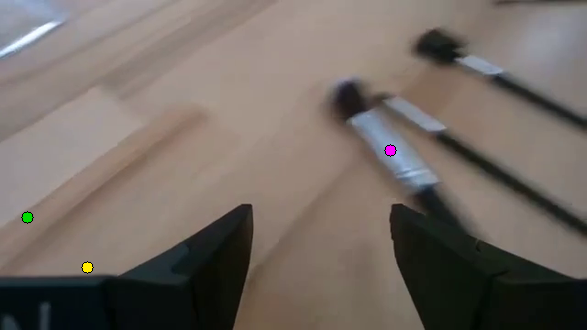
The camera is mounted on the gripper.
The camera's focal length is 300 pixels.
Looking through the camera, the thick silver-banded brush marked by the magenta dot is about 152 mm away.
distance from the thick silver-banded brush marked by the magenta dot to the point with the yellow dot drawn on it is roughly 145 mm
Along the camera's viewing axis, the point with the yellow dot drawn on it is 118 mm out.
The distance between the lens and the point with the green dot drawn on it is 126 mm.
